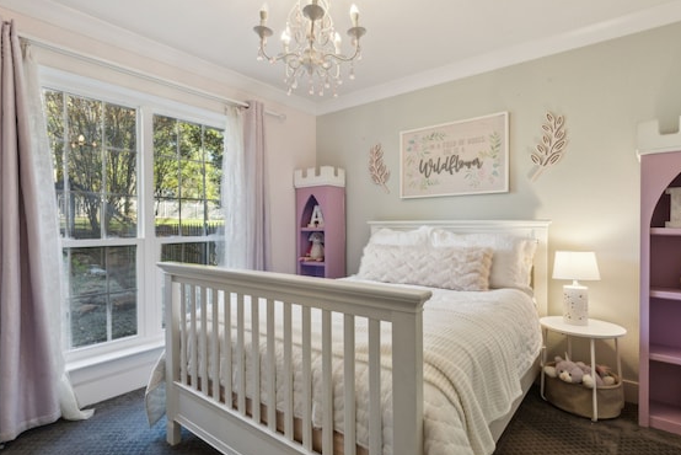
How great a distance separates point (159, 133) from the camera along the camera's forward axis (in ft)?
8.84

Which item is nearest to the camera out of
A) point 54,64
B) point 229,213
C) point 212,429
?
point 212,429

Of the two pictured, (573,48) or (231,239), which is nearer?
(573,48)

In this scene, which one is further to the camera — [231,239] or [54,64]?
[231,239]

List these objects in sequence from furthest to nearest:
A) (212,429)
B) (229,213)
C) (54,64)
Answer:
(229,213) > (54,64) > (212,429)

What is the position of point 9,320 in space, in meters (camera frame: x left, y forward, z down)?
(1.63, 1.80, 0.45)

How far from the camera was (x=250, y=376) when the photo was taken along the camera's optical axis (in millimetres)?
1511

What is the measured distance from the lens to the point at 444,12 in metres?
2.12

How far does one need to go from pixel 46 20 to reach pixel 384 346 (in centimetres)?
249

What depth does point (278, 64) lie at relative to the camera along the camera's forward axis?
9.23 ft

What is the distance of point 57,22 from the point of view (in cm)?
205

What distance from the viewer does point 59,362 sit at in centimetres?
201

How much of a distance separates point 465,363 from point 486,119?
2.03 meters

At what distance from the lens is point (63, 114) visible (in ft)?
7.35

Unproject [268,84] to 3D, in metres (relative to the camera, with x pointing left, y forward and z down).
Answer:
(0.63, 3.18, -1.25)

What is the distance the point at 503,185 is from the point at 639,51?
1.07 metres

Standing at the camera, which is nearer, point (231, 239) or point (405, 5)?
point (405, 5)

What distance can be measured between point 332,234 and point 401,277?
3.30 feet

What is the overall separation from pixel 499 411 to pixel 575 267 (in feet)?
3.83

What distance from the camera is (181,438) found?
1.89 meters

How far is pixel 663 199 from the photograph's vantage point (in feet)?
6.96

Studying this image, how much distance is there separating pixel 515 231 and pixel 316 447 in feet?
6.44

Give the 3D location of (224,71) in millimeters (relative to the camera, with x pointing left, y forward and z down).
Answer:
(914, 2866, -1223)
